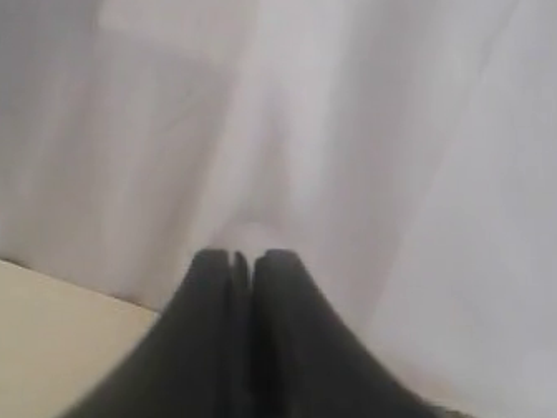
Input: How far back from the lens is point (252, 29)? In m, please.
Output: 0.635 m from the camera.
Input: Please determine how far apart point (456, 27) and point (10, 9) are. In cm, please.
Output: Close to 35.3 cm.
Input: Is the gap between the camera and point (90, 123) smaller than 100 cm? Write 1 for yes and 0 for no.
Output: 1
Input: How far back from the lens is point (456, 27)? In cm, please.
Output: It's roughly 64.9 cm from the lens.
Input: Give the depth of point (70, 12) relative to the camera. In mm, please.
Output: Maybe 624 mm.
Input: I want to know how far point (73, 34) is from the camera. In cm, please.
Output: Around 62.9 cm.
